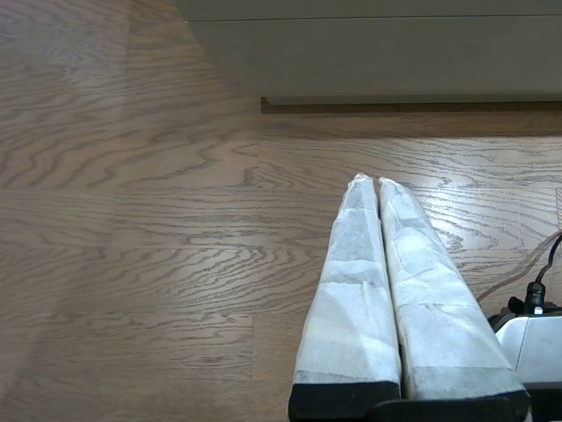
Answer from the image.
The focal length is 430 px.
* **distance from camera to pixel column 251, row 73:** 76.9 cm.
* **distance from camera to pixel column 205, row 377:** 87.7 cm.
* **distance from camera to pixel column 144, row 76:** 100.8 cm.
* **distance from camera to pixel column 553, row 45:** 61.2 cm.
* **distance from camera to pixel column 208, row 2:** 57.2 cm.
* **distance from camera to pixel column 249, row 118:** 95.5 cm.
